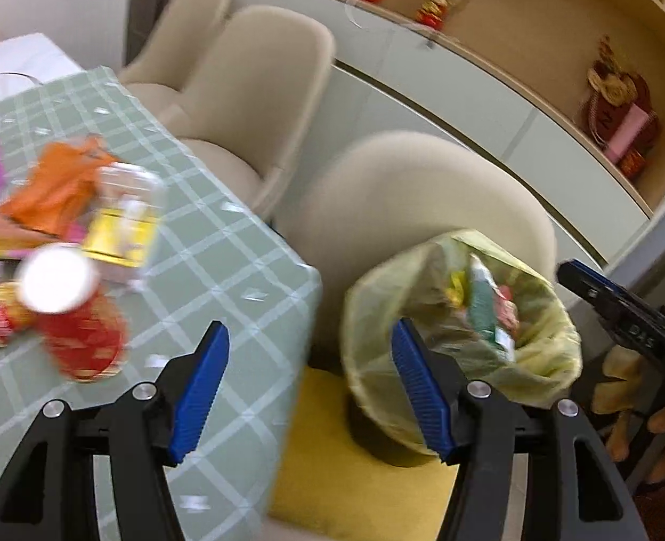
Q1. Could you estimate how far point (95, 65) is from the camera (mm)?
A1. I'd say 1312 mm.

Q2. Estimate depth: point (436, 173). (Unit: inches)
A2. About 13.7 in.

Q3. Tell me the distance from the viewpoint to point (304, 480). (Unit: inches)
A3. Its depth is about 14.9 in.

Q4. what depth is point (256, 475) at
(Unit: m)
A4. The camera is 0.193 m from point (256, 475).

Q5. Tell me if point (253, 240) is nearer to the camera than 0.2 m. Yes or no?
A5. no

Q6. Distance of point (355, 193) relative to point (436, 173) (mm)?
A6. That's roughly 100 mm.

